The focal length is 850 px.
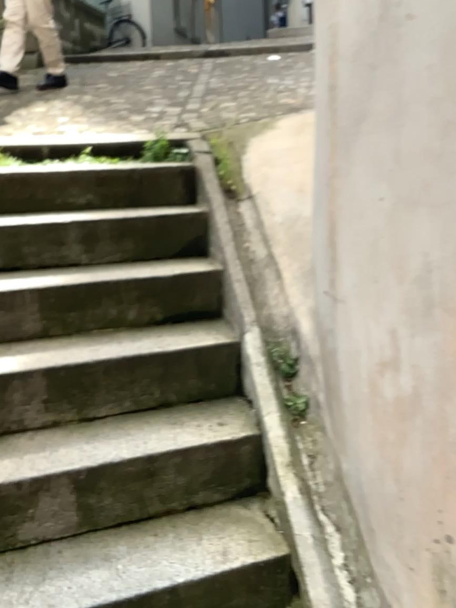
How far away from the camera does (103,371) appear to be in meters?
2.53

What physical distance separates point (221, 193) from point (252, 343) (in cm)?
102

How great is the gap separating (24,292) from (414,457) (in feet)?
4.81

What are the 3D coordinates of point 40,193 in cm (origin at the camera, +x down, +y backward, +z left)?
(-44, -335, 75)

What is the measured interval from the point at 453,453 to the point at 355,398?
26 centimetres

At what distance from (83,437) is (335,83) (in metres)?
1.19

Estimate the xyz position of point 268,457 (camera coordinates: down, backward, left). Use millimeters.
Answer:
(407, -2294, -107)

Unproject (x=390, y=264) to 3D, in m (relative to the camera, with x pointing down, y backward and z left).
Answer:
(-0.08, -1.80, -0.34)

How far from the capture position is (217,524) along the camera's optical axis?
2221 mm

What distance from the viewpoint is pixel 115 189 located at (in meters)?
3.47

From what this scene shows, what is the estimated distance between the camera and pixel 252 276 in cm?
295

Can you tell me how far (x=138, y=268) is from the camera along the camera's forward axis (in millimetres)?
2967

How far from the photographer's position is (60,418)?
2.47 meters

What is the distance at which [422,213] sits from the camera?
1.74 meters

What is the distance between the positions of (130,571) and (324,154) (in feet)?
3.46

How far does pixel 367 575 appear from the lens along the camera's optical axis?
6.70 feet

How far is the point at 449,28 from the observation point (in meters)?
1.67
